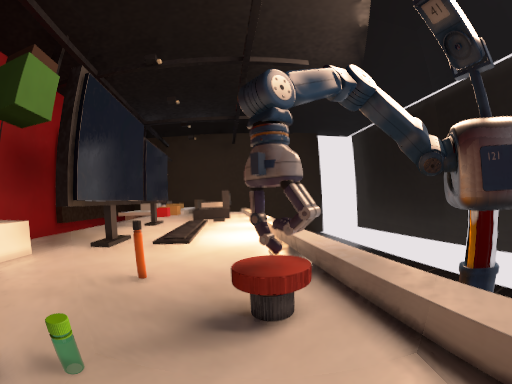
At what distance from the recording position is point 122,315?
308mm

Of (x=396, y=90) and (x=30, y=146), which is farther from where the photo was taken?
(x=396, y=90)

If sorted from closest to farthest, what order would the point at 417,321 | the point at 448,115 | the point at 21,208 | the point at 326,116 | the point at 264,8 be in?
the point at 417,321 < the point at 264,8 < the point at 21,208 < the point at 448,115 < the point at 326,116

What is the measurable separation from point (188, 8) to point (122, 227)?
7.556 feet

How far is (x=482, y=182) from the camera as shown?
428mm

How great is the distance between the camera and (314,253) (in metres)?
0.600

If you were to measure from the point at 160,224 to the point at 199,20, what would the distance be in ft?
7.473

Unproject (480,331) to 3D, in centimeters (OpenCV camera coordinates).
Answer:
(21.4, 13.3, 12.4)

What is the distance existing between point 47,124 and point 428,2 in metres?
4.788

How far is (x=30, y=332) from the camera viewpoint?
0.611ft

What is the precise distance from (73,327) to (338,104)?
5.686 meters

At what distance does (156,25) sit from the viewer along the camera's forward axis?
84.32 inches

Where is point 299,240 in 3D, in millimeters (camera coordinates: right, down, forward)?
(137, 153, 731)

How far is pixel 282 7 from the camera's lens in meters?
2.053

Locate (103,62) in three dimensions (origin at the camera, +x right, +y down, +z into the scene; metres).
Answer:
(-2.226, -1.890, 2.609)

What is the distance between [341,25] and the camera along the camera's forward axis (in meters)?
2.302

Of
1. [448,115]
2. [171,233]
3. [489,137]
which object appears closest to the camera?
[489,137]

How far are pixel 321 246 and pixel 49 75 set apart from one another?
2.143m

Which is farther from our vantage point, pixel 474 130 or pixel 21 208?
pixel 21 208

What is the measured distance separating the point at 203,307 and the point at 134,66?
305.4cm

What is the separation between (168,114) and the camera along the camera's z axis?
513.7 cm

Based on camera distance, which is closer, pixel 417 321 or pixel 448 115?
pixel 417 321

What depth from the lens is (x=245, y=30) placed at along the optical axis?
2.467 meters
